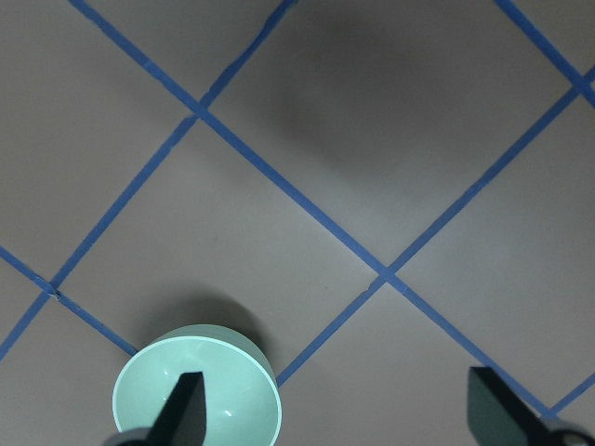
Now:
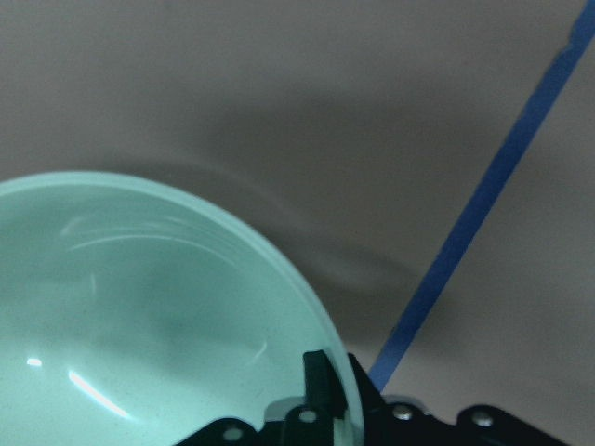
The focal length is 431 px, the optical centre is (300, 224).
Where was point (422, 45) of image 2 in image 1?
[311, 277]
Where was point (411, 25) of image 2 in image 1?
[308, 269]
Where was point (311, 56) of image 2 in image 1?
[267, 270]
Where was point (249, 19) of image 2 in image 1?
[245, 252]
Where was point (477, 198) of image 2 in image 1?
[320, 337]
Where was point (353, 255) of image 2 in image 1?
[266, 346]
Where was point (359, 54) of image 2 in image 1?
[285, 274]
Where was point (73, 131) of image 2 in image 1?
[165, 274]
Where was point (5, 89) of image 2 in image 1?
[141, 252]
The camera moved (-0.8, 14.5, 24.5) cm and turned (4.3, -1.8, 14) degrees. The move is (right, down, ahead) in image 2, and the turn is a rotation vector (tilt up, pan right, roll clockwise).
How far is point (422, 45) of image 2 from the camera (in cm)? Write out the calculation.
Match in image 1: (311, 277)
Lens distortion: small
Without the rotation = (311, 277) rotated by (-4.3, 1.8, -14) degrees = (341, 304)
Disparity in y = 304 - 45 = 259 px
Pixels from centre = 304 - 224 = 80 px
Depth = (focal length · move down - pixels from centre · move ahead) / disparity = (431 · 14.5 - 80 · 24.5) / 259 = (6249.5 - 1960) / 259 = 4289.5 / 259 = 16.6 cm
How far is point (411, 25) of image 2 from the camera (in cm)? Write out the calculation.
Match in image 1: (308, 269)
Lens distortion: small
Without the rotation = (308, 269) rotated by (-4.3, 1.8, -14) degrees = (336, 297)
Disparity in y = 297 - 25 = 272 px
Pixels from centre = 297 - 224 = 73 px
Depth = (focal length · move down - pixels from centre · move ahead) / disparity = (431 · 14.5 - 73 · 24.5) / 272 = (6249.5 - 1788.5) / 272 = 4461 / 272 = 16.4 cm
